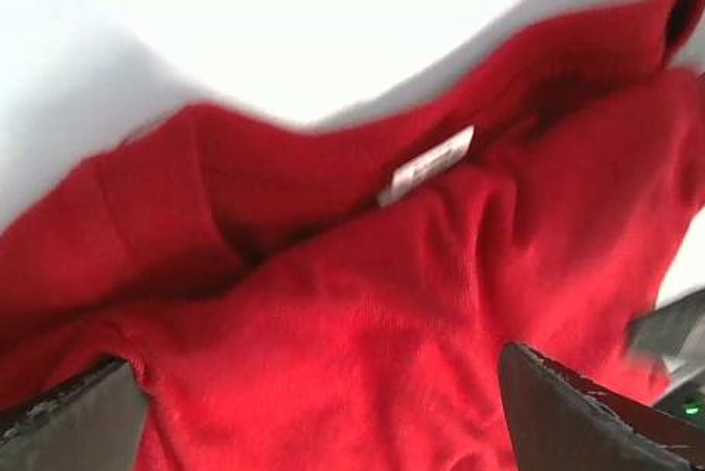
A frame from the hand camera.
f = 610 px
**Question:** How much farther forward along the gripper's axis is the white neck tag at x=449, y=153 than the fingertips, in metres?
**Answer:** Approx. 0.037m

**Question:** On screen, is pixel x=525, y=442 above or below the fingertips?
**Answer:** Below

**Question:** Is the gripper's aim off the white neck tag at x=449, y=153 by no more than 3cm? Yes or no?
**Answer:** No

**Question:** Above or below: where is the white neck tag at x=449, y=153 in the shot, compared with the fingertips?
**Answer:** Above

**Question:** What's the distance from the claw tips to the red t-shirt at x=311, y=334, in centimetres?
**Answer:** Approx. 0.9cm

